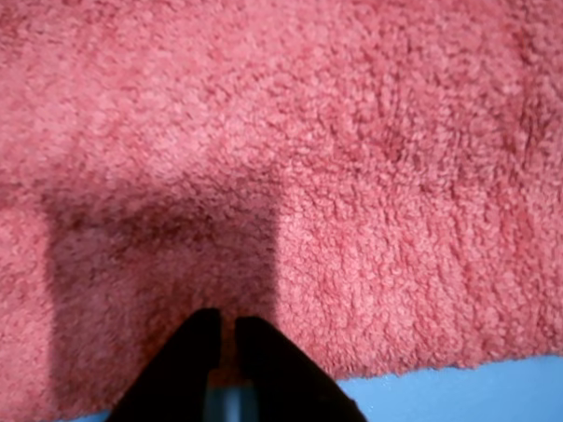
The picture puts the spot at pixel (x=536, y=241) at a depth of 72mm.
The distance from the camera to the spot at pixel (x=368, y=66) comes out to 66mm.
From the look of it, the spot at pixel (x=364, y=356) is 73mm from the camera.
